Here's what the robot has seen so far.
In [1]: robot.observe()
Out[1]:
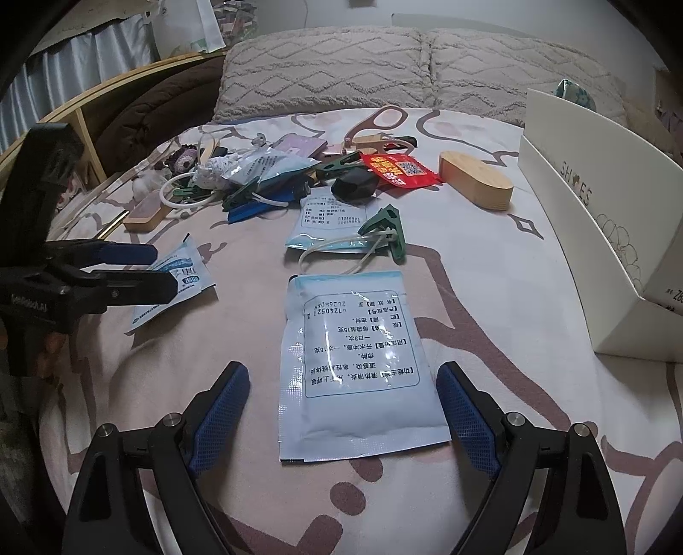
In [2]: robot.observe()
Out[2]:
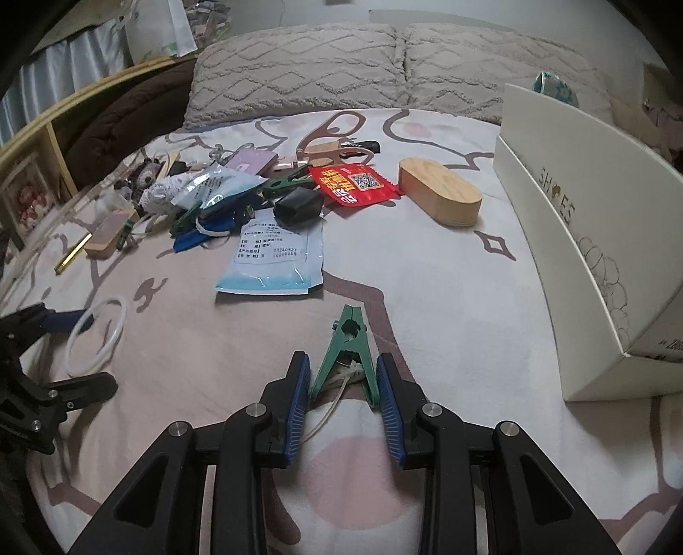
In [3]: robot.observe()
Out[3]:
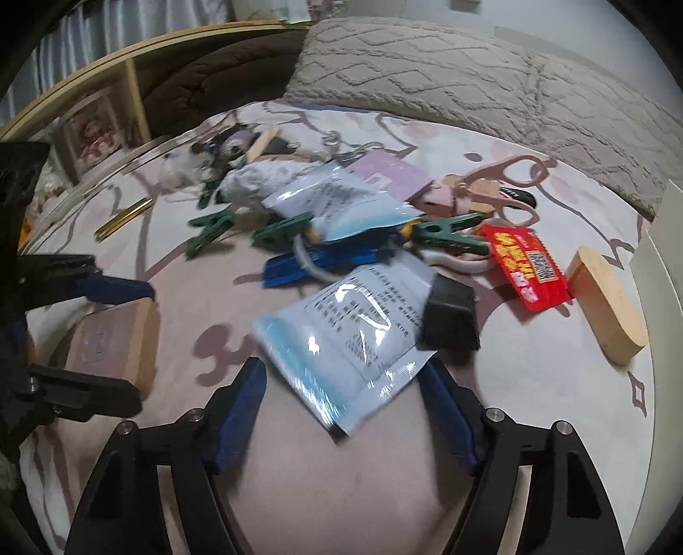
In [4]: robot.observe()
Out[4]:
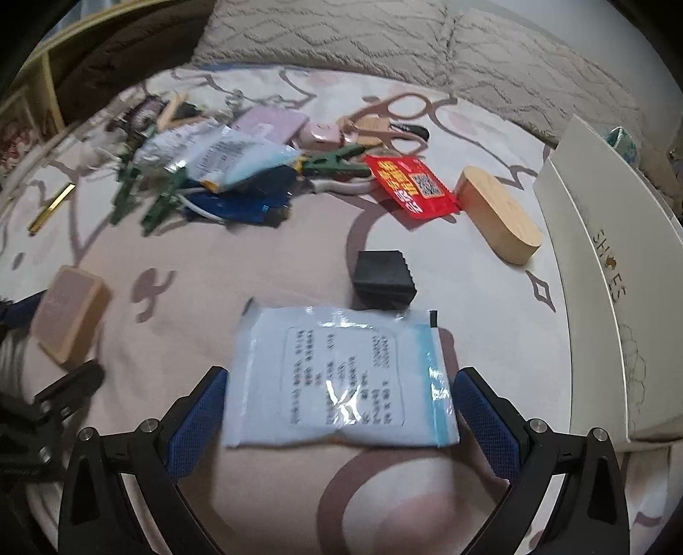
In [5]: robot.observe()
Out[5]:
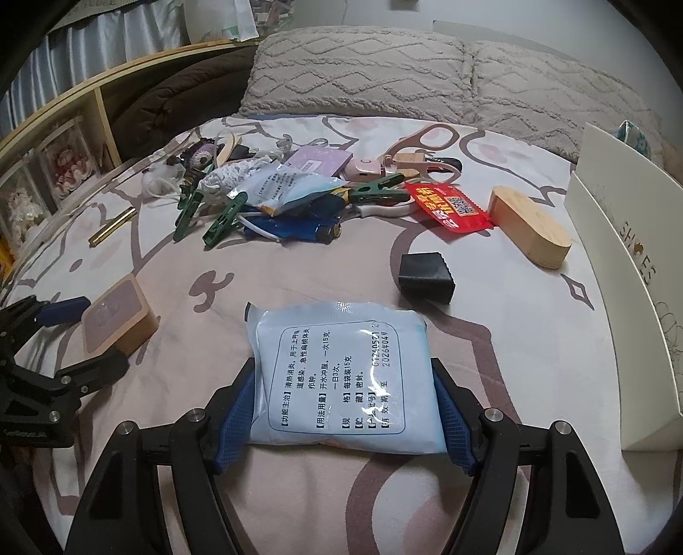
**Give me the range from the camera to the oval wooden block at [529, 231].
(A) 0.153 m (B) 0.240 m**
(A) 0.153 m

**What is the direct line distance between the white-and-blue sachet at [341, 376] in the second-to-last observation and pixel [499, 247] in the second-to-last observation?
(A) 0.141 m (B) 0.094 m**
(A) 0.141 m

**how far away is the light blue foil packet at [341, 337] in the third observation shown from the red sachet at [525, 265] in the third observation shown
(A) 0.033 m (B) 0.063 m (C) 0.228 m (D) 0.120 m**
(D) 0.120 m

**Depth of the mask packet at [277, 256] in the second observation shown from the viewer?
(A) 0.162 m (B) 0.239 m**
(A) 0.162 m

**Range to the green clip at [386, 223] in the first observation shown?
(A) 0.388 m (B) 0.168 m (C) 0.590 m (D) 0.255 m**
(B) 0.168 m

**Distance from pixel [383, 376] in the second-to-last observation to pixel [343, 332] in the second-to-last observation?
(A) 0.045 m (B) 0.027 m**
(B) 0.027 m

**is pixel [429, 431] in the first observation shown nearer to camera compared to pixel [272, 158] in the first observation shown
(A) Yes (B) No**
(A) Yes

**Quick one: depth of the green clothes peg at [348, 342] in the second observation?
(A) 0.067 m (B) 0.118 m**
(B) 0.118 m

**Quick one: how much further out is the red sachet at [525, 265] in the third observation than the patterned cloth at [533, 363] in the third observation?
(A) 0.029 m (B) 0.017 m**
(A) 0.029 m

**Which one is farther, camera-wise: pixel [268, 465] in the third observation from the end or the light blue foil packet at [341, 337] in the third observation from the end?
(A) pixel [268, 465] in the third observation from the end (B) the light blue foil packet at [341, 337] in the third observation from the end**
(B) the light blue foil packet at [341, 337] in the third observation from the end

